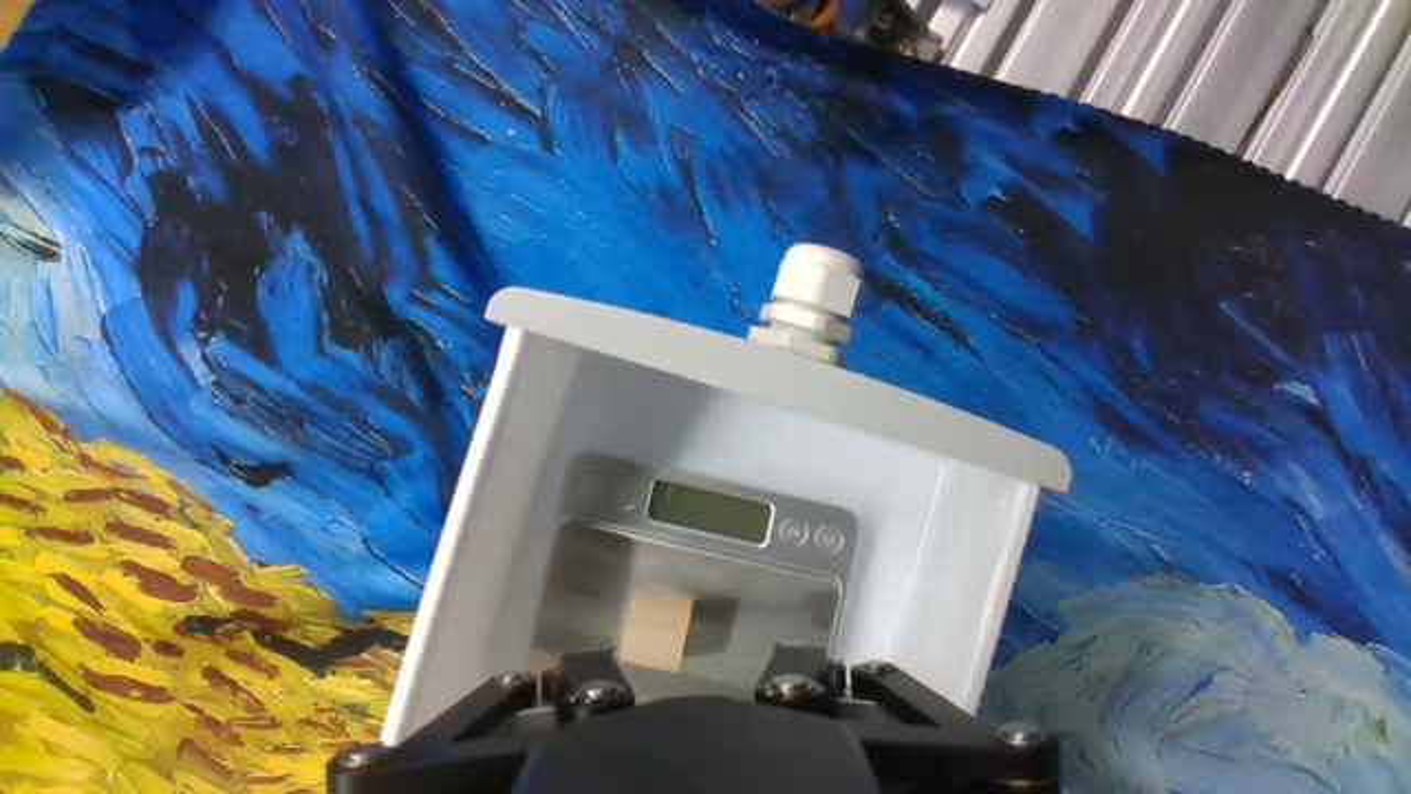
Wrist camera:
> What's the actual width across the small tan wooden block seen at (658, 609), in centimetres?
It measures about 2.0 centimetres.
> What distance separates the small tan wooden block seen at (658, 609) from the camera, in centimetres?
About 33.4 centimetres.
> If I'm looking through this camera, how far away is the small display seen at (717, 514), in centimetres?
That's 34.5 centimetres.
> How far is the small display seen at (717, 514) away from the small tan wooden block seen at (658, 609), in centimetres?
Best guess: 3.8 centimetres.
